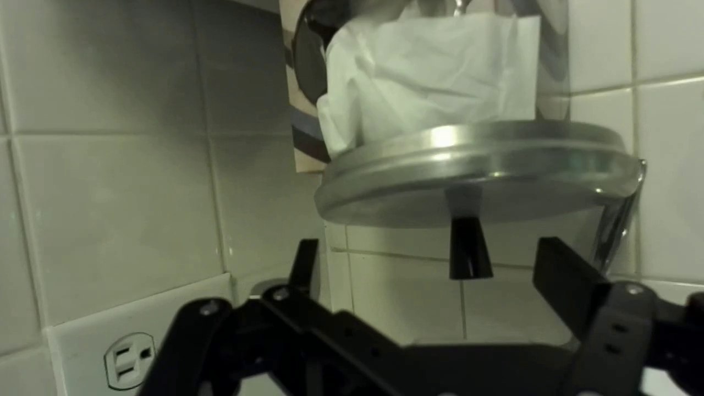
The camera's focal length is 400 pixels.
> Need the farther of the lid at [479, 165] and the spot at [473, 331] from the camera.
The spot at [473, 331].
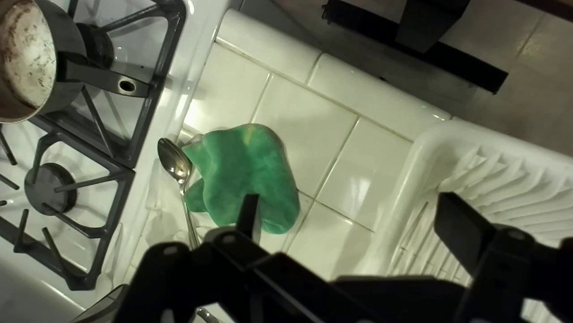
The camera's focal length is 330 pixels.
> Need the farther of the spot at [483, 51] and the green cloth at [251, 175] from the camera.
The spot at [483, 51].
